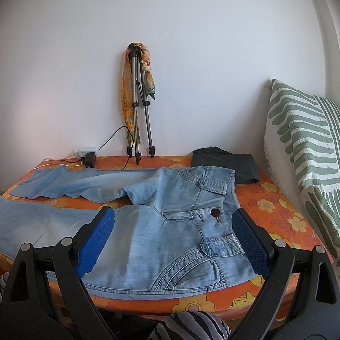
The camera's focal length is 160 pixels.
Depth of the surface at column 102, row 294 from the viewer? ~7.9 inches
Which one is farther, camera-wise: the jeans seen at column 144, row 230 or the bed seen at column 283, row 214? the bed
Give me the range from the camera to the surface at column 168, row 29. ~19.0 inches
